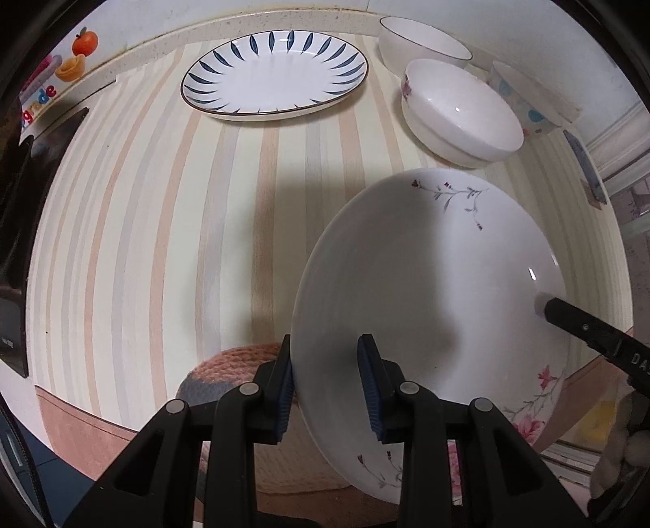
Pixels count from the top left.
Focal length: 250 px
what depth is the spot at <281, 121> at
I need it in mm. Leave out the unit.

191

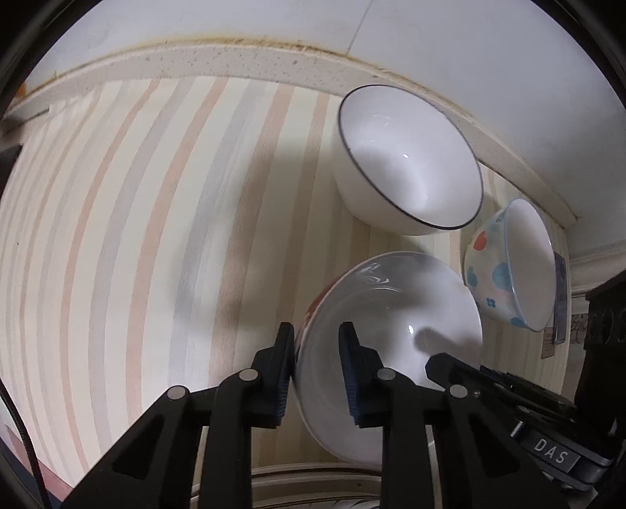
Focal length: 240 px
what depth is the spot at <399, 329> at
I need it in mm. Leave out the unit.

151

